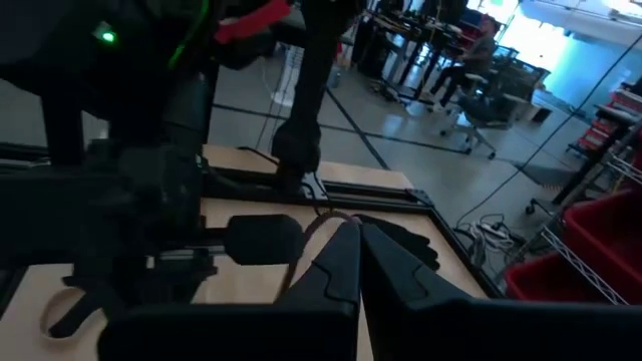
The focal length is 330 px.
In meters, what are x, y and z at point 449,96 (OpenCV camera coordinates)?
(1.598, -1.088, 4.130)

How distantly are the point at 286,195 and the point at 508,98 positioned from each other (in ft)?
12.557

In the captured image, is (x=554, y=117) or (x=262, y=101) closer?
(x=262, y=101)

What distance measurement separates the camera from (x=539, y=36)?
442.5 centimetres

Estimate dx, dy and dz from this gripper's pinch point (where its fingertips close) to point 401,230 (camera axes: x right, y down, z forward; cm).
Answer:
(14.3, 7.5, 53.4)

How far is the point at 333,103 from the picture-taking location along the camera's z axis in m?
3.633

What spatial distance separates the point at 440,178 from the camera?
2910mm

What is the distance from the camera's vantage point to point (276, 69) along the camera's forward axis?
3599 mm

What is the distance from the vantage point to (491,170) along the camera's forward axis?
11.472 feet

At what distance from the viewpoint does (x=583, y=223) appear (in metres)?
1.159

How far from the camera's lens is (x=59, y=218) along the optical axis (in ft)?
0.454

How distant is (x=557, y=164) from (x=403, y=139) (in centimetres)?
238.2

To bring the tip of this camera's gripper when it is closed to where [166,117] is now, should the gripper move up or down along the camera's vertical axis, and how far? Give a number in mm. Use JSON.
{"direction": "up", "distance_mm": 58}

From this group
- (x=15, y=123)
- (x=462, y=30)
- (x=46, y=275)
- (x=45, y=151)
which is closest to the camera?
(x=46, y=275)

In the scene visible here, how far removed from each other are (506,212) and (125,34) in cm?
313.2

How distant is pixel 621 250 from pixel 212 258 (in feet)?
4.772

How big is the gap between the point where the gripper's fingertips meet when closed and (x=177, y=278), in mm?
125

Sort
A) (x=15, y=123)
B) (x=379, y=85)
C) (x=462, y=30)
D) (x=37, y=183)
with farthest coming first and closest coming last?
(x=379, y=85) → (x=462, y=30) → (x=15, y=123) → (x=37, y=183)

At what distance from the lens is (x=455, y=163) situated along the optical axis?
3.331 metres

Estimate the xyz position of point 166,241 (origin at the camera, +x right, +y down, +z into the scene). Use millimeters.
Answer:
(-91, 34, 188)

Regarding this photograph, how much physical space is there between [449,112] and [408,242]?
4.140 meters

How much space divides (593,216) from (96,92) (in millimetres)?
1472

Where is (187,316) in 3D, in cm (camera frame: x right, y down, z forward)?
(-1.5, 1.5, 3.5)

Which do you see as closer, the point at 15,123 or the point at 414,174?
the point at 15,123

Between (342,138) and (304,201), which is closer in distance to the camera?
(304,201)

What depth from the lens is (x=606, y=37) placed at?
4.141 metres

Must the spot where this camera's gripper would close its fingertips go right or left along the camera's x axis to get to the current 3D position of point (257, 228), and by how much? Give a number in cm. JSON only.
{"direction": "left", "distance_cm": 4.7}
